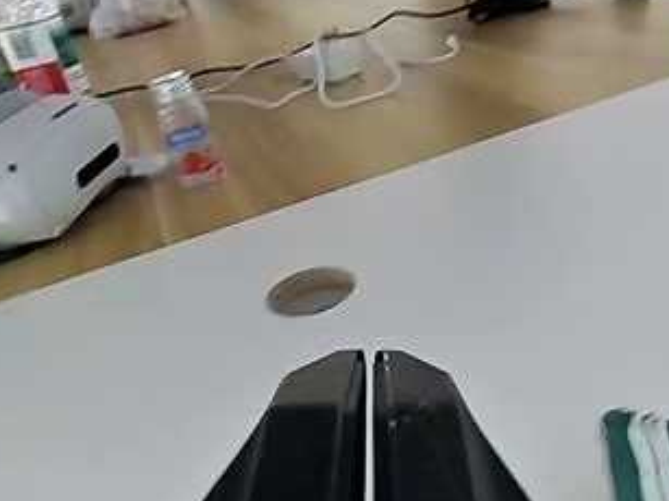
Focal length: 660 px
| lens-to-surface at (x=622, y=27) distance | 27.8 inches |
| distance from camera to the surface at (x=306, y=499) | 2.4 inches |
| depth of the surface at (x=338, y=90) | 28.1 inches |
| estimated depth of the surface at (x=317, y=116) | 25.9 inches |
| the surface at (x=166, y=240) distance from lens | 18.4 inches |
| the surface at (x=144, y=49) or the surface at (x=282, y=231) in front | the surface at (x=282, y=231) |
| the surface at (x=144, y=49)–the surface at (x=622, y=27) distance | 30.7 inches |
